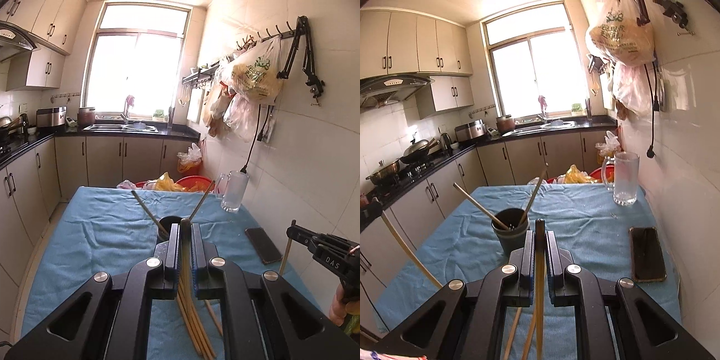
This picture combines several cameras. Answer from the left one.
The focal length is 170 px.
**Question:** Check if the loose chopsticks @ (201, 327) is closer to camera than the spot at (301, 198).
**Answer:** Yes

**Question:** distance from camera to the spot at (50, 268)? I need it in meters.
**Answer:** 0.276 m

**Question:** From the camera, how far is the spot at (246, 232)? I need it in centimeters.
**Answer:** 54.0 cm

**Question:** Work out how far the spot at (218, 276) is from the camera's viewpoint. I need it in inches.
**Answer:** 2.7 in

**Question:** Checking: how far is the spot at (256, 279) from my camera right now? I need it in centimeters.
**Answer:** 6.4 cm

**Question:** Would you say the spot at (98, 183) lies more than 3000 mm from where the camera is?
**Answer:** No

